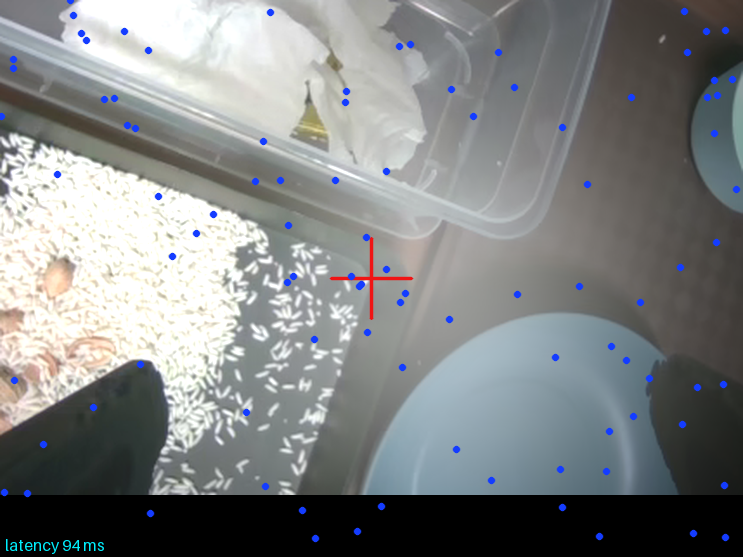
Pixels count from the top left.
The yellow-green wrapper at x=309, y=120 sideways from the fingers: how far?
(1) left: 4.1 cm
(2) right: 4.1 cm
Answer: (1) left: 4.1 cm
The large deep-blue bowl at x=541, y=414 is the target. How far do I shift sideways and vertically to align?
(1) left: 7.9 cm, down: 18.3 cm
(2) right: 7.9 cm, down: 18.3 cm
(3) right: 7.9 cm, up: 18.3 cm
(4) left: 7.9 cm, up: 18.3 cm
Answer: (2) right: 7.9 cm, down: 18.3 cm
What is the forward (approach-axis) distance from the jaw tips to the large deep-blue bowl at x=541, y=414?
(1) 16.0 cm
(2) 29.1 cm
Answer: (1) 16.0 cm
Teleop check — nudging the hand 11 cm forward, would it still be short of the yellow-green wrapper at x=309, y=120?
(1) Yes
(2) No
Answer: (1) Yes
